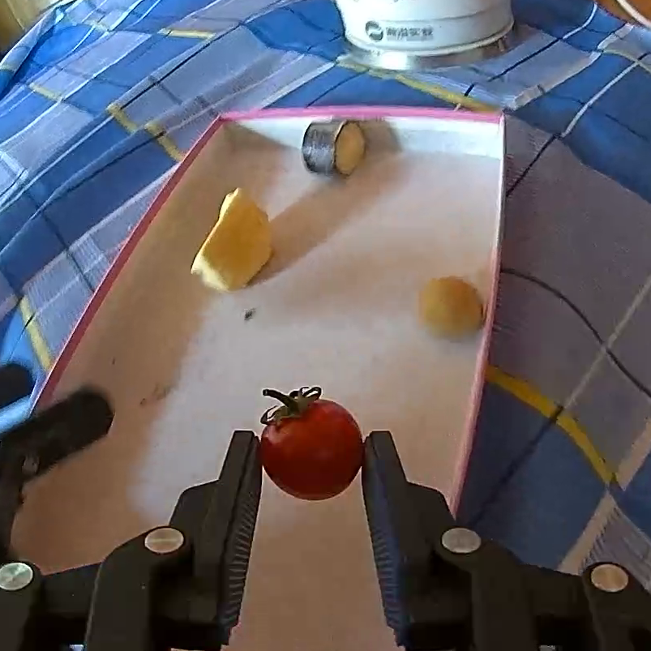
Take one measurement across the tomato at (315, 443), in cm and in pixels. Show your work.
True span ~ 2.4 cm
Endpoints: (260, 443), (362, 443)
Span in pixels = 362 - 260 = 102 px
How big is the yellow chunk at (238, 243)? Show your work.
True span ~ 4.6 cm
Endpoints: (216, 290), (257, 206)
Span in pixels = sqrt((257 - 216)**2 + (290 - 206)**2) = 93 px
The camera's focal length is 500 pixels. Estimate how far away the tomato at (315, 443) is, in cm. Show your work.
Distance from the camera = focal length * true span / span in pixels = 500 * 2.4 / 102 = 11.8 cm
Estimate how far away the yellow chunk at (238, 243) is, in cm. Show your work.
Distance from the camera = focal length * true span / span in pixels = 500 * 4.6 / 93 = 24.7 cm
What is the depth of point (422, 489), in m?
0.10
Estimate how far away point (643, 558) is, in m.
0.14
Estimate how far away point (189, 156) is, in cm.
29.2
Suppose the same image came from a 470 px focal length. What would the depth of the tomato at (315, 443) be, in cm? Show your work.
Distance from the camera = focal length * true span / span in pixels = 470 * 2.4 / 102 = 11.1 cm
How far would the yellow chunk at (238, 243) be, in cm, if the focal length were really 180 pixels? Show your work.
Distance from the camera = focal length * true span / span in pixels = 180 * 4.6 / 93 = 8.9 cm
